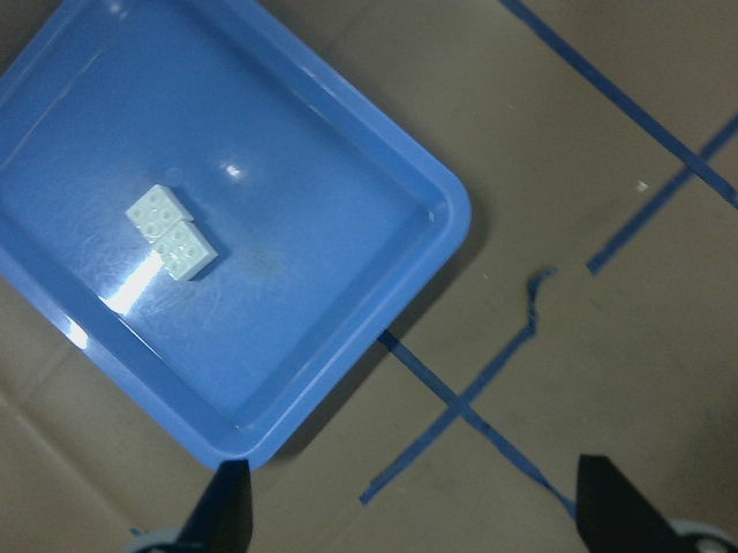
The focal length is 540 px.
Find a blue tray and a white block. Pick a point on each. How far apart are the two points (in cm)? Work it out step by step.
Blue tray: at (329, 216), depth ≈ 39.5 cm
White block: at (157, 212), depth ≈ 38.9 cm
Offset in the image plane ≈ 12.4 cm
Depth offset = 39.5 - 38.9 = 0.6 cm
Straight-line distance = √(offset in the image plane² + depth offset²) = √(12.4² + 0.6²) = 12.4 cm
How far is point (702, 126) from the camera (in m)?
0.371
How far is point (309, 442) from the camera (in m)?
0.395
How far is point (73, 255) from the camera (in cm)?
41.5
